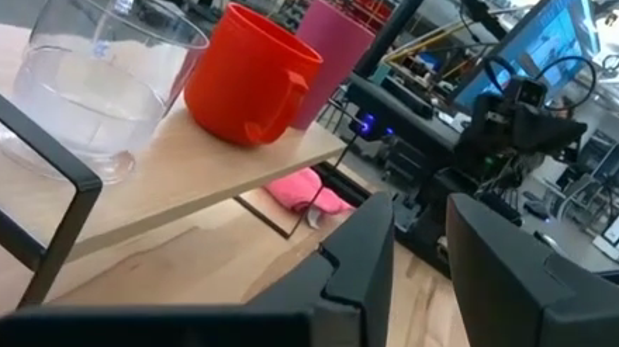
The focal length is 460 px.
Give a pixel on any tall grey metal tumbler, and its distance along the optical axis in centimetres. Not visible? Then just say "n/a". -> n/a
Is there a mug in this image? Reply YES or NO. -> YES.
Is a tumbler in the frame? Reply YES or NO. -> YES.
